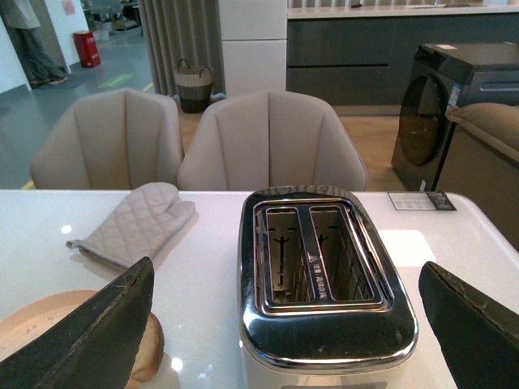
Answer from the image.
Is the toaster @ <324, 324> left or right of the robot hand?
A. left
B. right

B

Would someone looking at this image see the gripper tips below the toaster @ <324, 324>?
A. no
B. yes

A

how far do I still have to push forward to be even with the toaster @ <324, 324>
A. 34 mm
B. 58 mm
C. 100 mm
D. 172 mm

C

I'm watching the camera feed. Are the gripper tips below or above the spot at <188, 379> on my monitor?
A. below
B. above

B

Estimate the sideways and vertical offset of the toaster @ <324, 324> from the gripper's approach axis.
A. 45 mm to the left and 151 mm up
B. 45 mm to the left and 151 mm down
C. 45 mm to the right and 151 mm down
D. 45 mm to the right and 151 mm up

C

